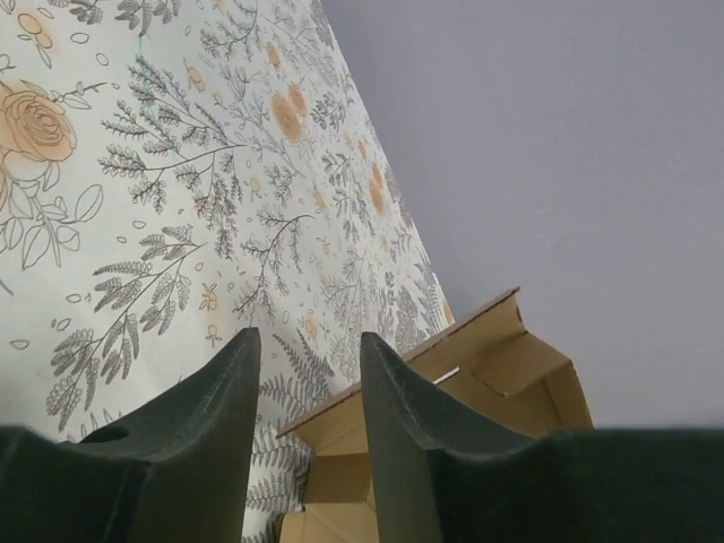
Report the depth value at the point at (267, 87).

351 millimetres

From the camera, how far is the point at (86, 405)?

150 millimetres

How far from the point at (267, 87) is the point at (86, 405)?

270 millimetres

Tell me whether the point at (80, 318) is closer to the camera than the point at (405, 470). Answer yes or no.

no

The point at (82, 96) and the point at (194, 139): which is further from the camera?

the point at (194, 139)

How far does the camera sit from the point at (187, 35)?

269 millimetres

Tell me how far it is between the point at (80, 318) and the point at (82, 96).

91 millimetres

